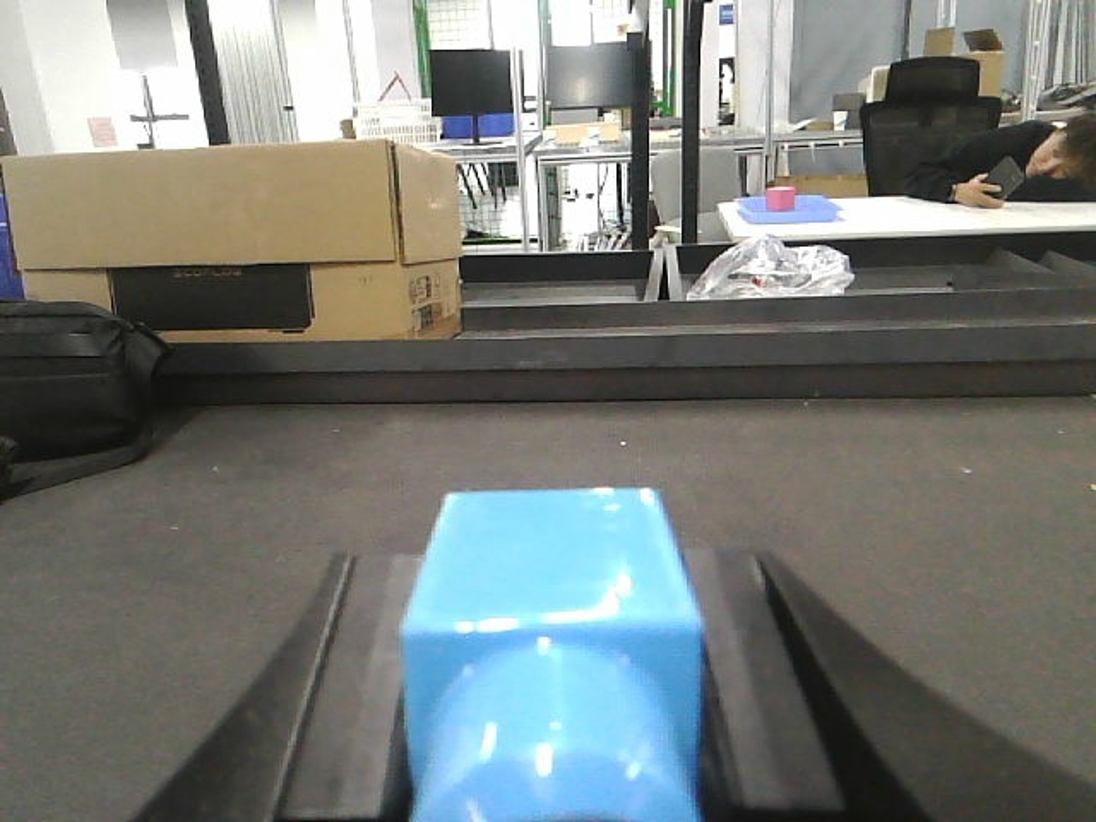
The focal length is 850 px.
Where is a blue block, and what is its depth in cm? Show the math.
Pixel: (553, 637)
Edges: (403, 655), (702, 655)
Size in pixels = 702 - 403 = 299 px
Real size ≈ 2.9 cm
Depth = focal length · real size / size in pixels = 850 · 2.9 / 299 = 8.2 cm
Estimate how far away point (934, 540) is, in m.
0.627
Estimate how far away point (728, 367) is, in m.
0.894
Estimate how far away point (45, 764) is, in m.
0.471
